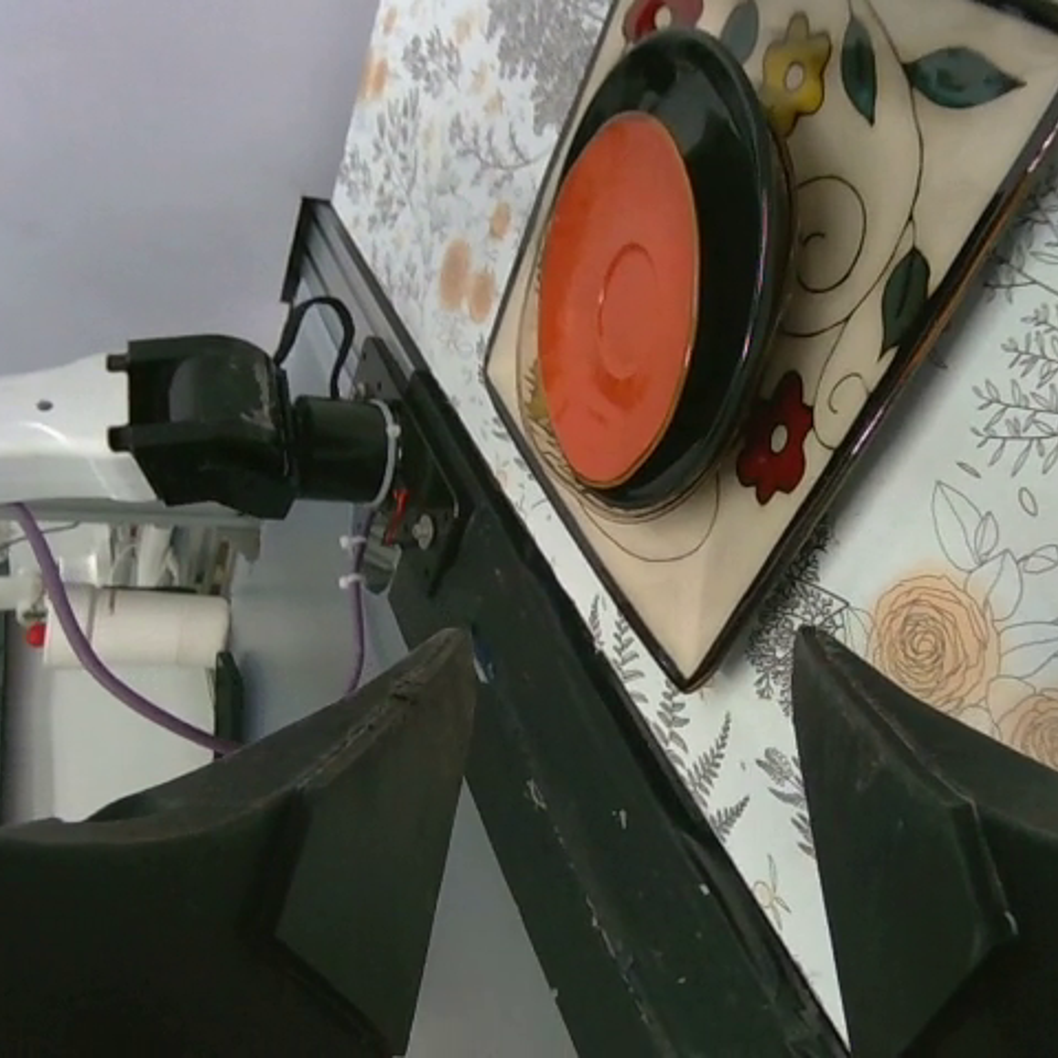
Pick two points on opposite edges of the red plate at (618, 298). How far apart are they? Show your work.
Actual size ≈ 12.0 cm
Edges: (618, 115), (618, 483)
Size in pixels = 483 - 115 = 368 px
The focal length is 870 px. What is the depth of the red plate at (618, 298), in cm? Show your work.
Depth = focal length × actual size / size in pixels = 870 × 12.0 / 368 = 28.4 cm
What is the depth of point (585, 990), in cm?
35.6
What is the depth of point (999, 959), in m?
0.063
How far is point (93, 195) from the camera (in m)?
0.644
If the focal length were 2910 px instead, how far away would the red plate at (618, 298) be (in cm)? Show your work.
Depth = focal length × actual size / size in pixels = 2910 × 12.0 / 368 = 94.9 cm
